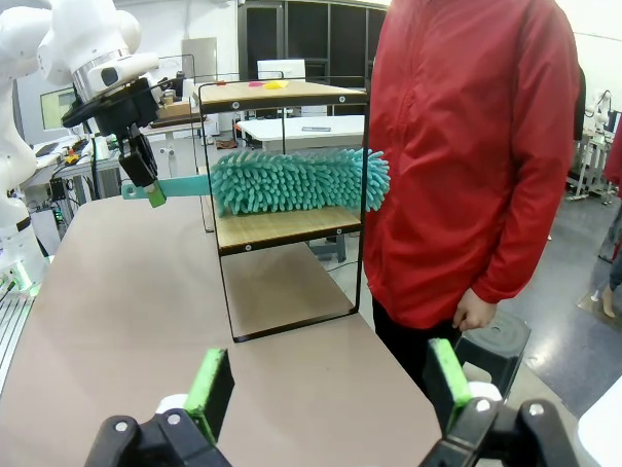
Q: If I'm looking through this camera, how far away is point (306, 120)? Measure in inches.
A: 92.3in
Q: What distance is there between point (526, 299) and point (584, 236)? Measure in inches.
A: 49.6in
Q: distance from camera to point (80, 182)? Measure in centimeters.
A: 236.9cm
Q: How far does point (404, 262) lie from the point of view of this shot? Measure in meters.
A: 0.640m
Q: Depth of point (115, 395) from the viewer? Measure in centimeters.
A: 42.5cm
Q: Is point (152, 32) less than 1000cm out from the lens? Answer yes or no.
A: Yes
